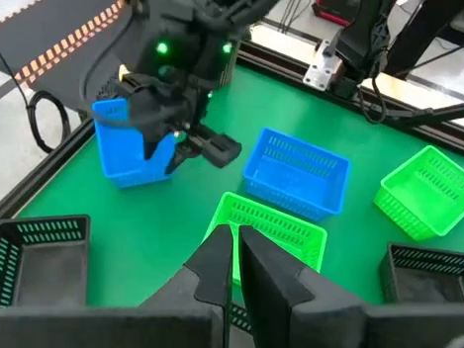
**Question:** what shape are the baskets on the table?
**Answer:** they're roughly rectangular, with open tops.

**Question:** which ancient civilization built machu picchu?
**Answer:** the inca

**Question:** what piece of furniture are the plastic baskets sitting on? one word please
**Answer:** table

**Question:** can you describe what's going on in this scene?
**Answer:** several plastic baskets in blue, green and black are spread out over a green surface. dark robot arms reach in from the top, and the camera's own black gripper shows at the bottom. the baskets in clear view look empty.

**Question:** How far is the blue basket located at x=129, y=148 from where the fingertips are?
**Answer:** 17.2 inches

